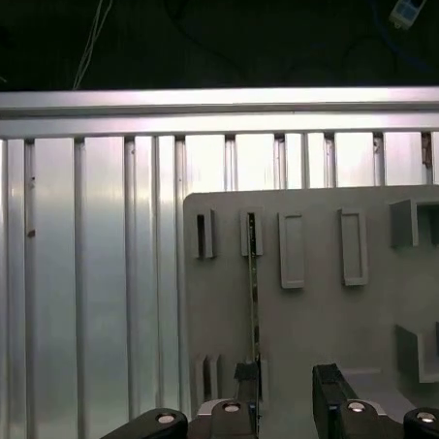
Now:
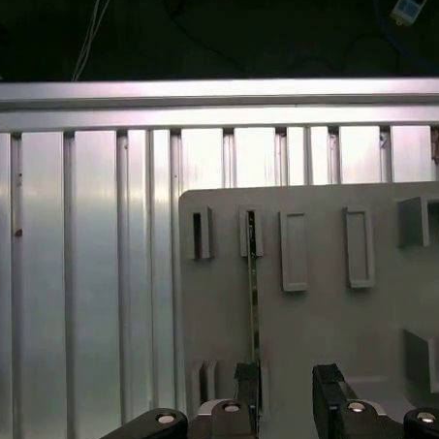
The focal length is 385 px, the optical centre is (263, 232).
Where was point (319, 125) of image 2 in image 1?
[315, 131]
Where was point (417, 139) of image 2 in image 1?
[408, 144]
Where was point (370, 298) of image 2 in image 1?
[364, 295]
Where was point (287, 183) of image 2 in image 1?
[285, 186]
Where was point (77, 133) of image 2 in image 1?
[86, 139]
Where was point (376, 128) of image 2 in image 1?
[370, 134]
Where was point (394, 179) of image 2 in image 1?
[387, 183]
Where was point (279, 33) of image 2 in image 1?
[279, 36]
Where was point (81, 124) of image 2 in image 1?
[91, 131]
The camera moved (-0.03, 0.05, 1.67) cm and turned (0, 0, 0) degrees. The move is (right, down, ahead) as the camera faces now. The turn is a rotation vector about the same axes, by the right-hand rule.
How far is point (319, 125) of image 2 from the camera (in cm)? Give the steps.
Match in image 1: (315, 131)
Lens distortion: small
Without the rotation = (315, 131) rotated by (0, 0, 0) degrees = (315, 131)
Shift in y = 131 - 125 = 6 px, too small to triangulate
Depth by eye: about 29.1 cm
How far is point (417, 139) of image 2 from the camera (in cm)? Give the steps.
Match in image 1: (408, 144)
Lens distortion: small
Without the rotation = (408, 144) rotated by (0, 0, 0) degrees = (408, 144)
Shift in x = 408 - 417 = -9 px, too small to triangulate
Depth by eye: about 29.2 cm
